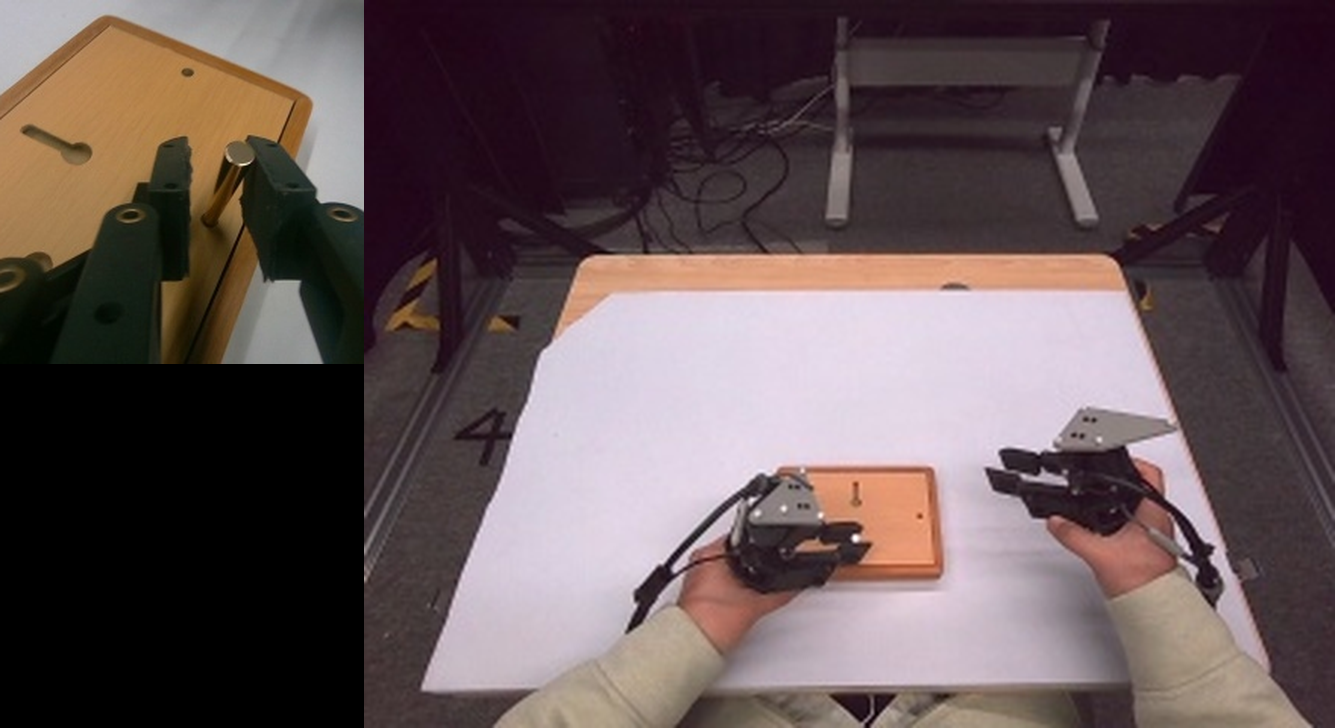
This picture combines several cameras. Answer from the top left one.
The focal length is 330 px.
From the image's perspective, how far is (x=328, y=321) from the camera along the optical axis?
65 millimetres

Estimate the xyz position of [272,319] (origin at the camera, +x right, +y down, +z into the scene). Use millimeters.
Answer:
(34, 51, 121)

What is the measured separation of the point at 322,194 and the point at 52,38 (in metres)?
0.176

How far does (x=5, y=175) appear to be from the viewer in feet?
0.394

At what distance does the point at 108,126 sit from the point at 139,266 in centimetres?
9.1

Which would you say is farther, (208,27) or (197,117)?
(208,27)

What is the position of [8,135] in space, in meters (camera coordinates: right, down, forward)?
(-0.067, -0.018, 0.129)

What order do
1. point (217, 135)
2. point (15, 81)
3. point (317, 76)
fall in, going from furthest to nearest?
1. point (317, 76)
2. point (15, 81)
3. point (217, 135)

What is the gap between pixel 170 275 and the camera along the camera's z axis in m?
0.081

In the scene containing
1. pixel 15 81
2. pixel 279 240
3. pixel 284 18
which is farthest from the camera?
pixel 284 18

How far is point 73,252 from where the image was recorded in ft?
0.351

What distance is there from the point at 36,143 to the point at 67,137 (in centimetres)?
1.1

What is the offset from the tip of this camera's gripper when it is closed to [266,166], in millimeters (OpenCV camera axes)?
(13, 0, -22)

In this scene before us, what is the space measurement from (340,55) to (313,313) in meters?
0.204

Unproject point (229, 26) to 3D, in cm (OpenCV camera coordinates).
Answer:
(3.3, -10.7, 22.5)

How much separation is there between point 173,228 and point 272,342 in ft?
0.232

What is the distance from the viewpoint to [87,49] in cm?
16.2

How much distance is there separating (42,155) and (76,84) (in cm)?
4.1

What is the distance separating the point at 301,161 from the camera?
0.539ft

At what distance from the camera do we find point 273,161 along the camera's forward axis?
0.287 ft

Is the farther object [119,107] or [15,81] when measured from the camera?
[15,81]

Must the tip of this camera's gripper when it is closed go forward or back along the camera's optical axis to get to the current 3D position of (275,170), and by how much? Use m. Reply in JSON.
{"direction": "back", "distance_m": 0.024}

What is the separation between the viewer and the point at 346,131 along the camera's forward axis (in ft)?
0.592

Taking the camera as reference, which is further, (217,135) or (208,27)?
(208,27)

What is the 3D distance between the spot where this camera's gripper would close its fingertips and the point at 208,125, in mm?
41

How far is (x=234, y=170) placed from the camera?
0.271 ft

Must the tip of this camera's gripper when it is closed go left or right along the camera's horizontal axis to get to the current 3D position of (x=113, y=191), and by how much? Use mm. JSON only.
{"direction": "left", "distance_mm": 34}
